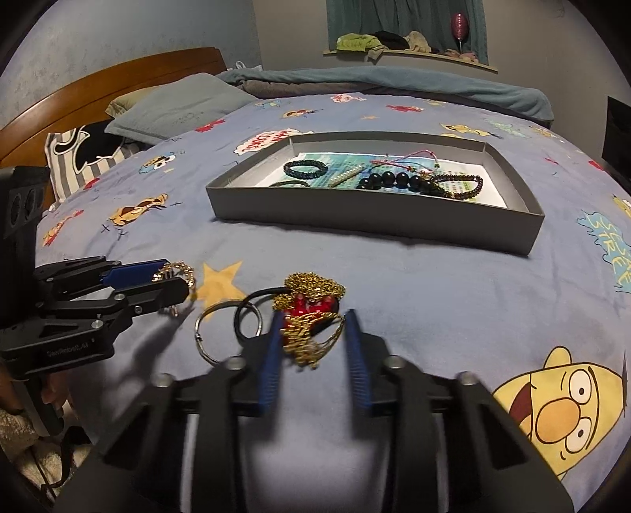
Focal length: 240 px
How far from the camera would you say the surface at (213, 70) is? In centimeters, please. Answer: 123.4
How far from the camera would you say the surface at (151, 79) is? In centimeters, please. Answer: 85.3
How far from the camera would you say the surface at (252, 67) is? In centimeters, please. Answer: 171.2
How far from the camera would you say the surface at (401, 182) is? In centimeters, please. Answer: 22.5
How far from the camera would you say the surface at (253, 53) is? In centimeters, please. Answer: 164.9
